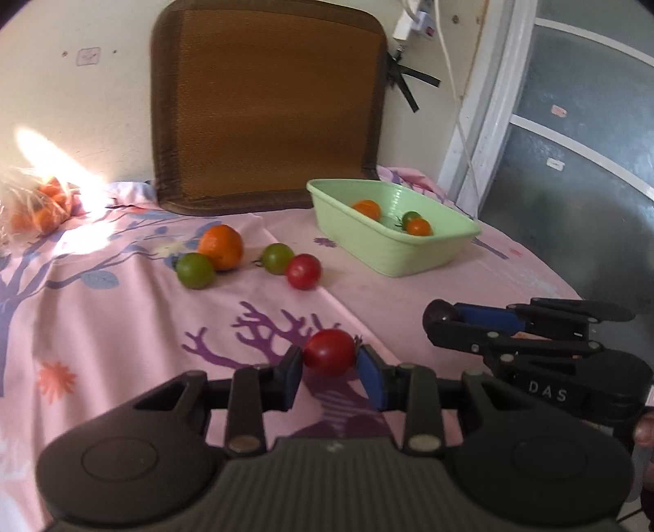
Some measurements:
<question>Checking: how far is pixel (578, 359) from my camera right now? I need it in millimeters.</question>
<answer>107 millimeters</answer>
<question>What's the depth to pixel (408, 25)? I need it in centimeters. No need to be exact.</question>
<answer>38 centimeters</answer>
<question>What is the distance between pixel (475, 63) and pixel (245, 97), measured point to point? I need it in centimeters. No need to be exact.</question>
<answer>57 centimeters</answer>
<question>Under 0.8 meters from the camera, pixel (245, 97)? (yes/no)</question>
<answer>yes</answer>
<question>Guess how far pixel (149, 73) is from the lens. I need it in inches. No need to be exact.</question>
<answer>11 inches</answer>
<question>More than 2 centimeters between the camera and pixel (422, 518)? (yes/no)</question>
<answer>yes</answer>
